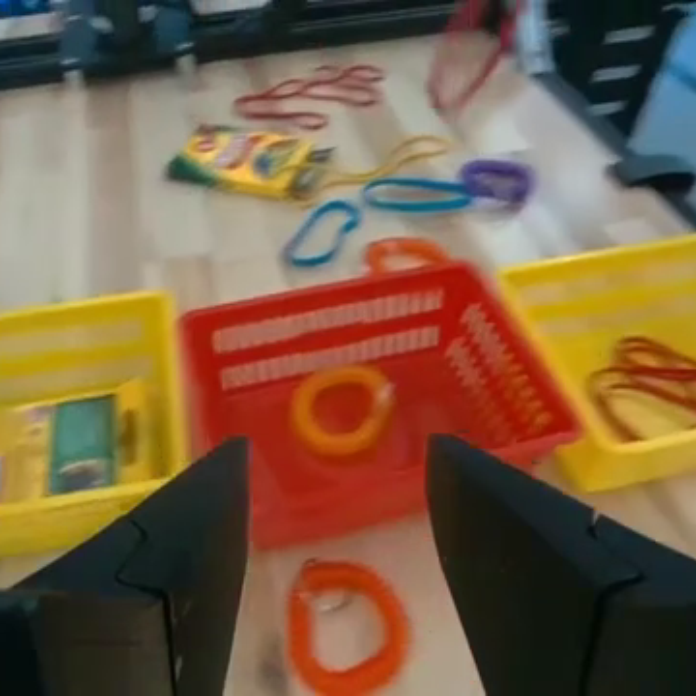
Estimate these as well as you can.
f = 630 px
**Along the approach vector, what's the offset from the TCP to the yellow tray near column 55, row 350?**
20.1 cm ahead.

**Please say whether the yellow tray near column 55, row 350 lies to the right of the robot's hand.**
No

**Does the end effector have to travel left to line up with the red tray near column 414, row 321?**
No

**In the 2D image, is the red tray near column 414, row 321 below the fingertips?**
No.

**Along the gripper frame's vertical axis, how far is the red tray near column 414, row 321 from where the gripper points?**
For the arm to point straight at the red tray near column 414, row 321, its up/down shift in the gripper frame is 4.2 cm down.

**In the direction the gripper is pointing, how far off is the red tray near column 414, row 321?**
The red tray near column 414, row 321 is 22.1 cm ahead.

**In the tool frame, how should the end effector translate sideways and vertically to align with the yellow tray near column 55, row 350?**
You'd move 12.9 cm to the left and 5.1 cm down.

